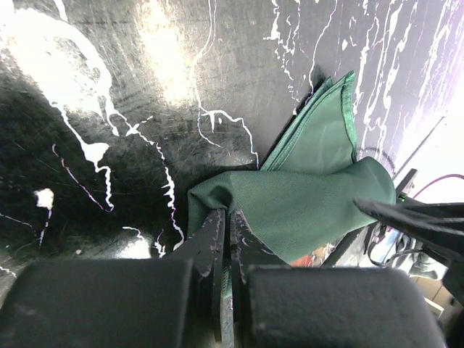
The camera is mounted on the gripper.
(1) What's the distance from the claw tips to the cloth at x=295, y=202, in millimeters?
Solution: roughly 54 mm
